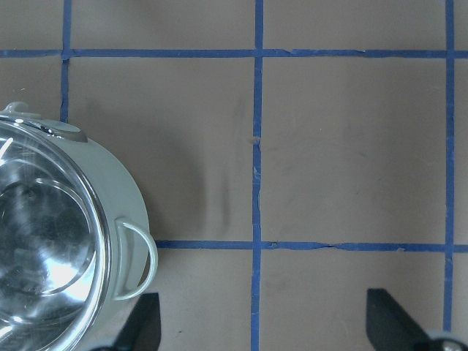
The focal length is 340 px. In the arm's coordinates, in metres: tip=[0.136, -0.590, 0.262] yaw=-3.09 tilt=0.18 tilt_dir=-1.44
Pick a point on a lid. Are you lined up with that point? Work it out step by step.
Lid: at (53, 232)
Spot straight below the gripper: (249, 236)
Gap right in the image ≈ -0.223 m
Gap up in the image ≈ 0.013 m
Image right, in the arm's axes = (cos(yaw), sin(yaw)) = (cos(-3.09), sin(-3.09)) = (-0.999, -0.052)
Image up, in the arm's axes = (-sin(yaw), cos(yaw)) = (0.052, -0.999)
Move = gap right × image right + gap up × image up = -0.223 × (-0.999, -0.052) + 0.013 × (0.052, -0.999) = (0.223, -0.001) m
Goal = tip + move = (0.136, -0.590) + (0.223, -0.001) = (0.359, -0.591) m
Distance to move = √(0.223² + (-0.001)²) = 0.223 m
Lined up (within 0.02 m)? 0.223 ≥ 0.02, so no
